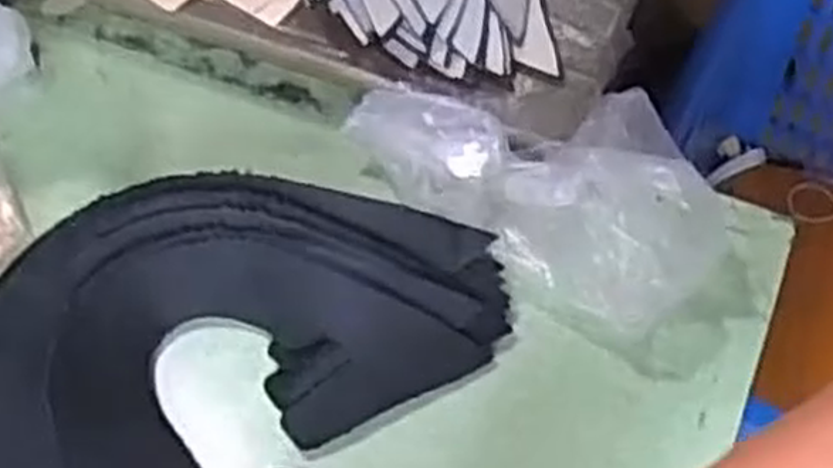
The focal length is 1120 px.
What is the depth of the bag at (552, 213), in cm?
53.8
